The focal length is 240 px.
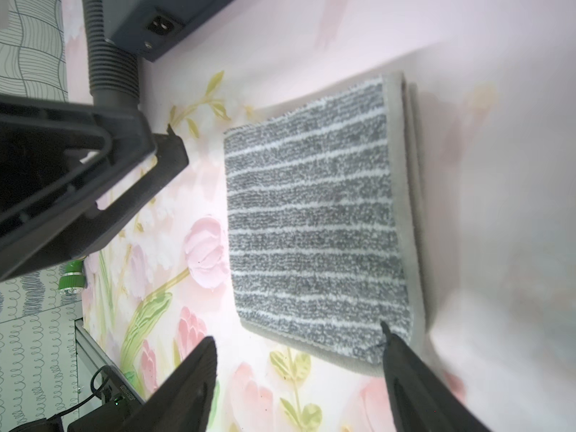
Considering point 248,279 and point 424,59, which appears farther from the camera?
point 248,279

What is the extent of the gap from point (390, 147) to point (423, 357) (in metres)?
0.103

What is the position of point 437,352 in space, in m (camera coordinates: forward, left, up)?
(0.120, -0.076, -0.064)

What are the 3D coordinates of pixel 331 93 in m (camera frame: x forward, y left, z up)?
(0.148, -0.027, 0.071)

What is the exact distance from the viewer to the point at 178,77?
10.10 inches

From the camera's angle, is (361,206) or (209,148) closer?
(361,206)

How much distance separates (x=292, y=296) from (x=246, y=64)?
170 mm

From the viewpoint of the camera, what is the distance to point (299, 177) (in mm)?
143

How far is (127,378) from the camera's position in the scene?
1.270ft

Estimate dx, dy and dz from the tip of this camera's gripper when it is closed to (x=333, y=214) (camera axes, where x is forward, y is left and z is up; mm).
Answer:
(37, -21, 50)

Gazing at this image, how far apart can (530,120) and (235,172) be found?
0.524ft

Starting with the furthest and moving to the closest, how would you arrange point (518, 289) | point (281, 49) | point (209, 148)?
point (209, 148) > point (281, 49) > point (518, 289)

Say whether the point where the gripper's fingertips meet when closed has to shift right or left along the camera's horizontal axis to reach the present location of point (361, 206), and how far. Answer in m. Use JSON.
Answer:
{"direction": "right", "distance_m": 0.034}

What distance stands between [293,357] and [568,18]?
0.708ft

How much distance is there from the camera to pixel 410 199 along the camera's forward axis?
0.122 m

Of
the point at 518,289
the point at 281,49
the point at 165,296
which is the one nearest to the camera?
the point at 518,289

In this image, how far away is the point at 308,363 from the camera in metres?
0.170

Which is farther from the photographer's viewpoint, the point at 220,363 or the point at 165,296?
the point at 165,296

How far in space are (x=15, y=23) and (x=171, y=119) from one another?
1.873ft

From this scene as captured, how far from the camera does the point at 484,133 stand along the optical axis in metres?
0.104

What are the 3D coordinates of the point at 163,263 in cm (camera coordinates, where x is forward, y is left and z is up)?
(29.5, 14.7, -5.2)

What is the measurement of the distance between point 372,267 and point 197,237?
183 mm

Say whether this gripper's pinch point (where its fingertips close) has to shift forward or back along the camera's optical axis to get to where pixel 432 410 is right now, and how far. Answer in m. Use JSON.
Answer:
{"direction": "back", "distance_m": 0.034}

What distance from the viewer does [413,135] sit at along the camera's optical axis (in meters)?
0.119

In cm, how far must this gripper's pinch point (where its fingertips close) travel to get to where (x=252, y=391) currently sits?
14.6

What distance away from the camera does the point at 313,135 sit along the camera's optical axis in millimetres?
134

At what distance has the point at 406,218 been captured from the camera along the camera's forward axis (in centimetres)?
11.5
